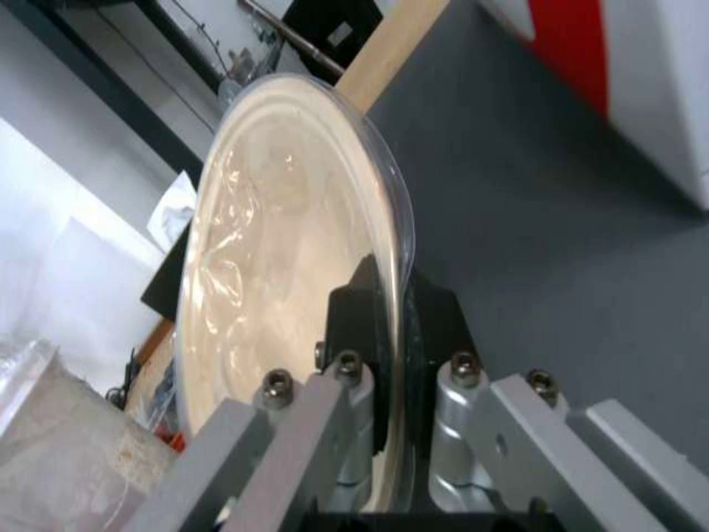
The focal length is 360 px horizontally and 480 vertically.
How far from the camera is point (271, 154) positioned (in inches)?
7.14

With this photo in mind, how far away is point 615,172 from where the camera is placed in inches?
5.68

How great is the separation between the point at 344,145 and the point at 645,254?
109 mm

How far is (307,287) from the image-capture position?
0.610ft

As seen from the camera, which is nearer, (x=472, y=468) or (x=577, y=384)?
(x=472, y=468)

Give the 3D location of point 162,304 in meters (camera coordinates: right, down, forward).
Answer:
(-0.352, 0.051, 0.648)

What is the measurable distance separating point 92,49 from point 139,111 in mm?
117

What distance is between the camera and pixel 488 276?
0.560 feet

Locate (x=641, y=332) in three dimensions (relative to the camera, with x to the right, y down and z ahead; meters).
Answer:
(0.090, 0.015, 0.111)

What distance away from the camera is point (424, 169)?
10.39 inches

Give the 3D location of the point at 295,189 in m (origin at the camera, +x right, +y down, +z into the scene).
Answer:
(-0.031, -0.029, 0.182)

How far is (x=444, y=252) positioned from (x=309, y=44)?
7.821 ft

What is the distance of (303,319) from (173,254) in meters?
0.52

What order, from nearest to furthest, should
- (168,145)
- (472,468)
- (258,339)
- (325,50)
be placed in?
(472,468) < (258,339) < (168,145) < (325,50)

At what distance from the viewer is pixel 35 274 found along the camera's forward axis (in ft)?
2.36

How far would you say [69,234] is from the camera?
64.4cm

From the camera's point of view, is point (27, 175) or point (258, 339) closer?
point (258, 339)

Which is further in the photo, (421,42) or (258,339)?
(421,42)

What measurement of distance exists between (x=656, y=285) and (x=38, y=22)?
0.94 metres

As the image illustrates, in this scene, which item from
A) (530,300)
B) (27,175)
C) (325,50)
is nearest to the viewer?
(530,300)

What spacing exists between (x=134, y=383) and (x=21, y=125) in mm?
414

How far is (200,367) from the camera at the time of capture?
19.6 cm

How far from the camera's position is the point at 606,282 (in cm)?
12.7
